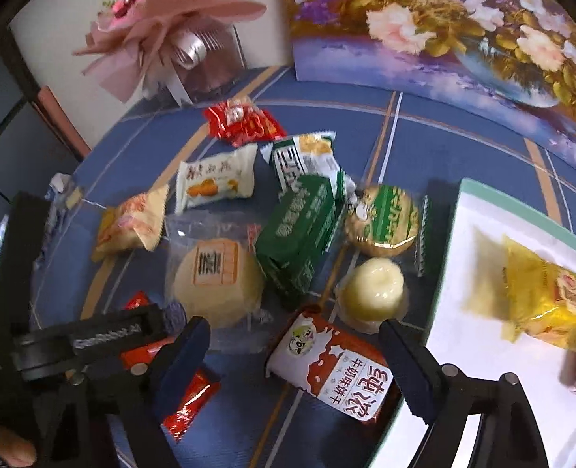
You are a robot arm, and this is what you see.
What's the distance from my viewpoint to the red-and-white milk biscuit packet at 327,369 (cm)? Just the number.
10.5
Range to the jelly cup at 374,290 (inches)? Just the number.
4.6
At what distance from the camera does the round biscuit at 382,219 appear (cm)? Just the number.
15.1
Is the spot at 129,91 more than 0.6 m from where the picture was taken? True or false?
false
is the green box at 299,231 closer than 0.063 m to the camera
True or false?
false
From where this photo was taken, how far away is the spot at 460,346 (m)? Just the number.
0.112
